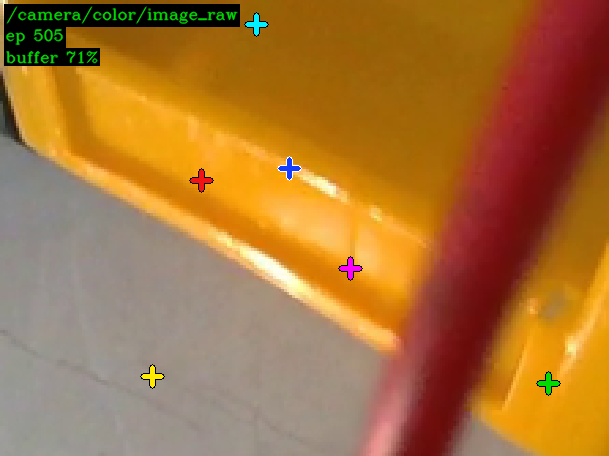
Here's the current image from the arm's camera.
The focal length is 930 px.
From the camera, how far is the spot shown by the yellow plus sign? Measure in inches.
around 7.4 in

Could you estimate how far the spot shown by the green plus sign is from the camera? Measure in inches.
around 4.5 in

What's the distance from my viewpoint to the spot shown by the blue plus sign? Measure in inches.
around 5.3 in

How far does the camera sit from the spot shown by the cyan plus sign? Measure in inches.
around 7.5 in

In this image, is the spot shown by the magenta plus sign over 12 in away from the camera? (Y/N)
N

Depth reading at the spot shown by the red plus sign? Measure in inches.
around 5.9 in

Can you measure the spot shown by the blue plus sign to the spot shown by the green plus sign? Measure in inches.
around 1.9 in

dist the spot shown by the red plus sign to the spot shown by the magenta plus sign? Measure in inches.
around 1.2 in

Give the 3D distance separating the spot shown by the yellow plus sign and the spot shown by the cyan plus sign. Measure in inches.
around 2.9 in

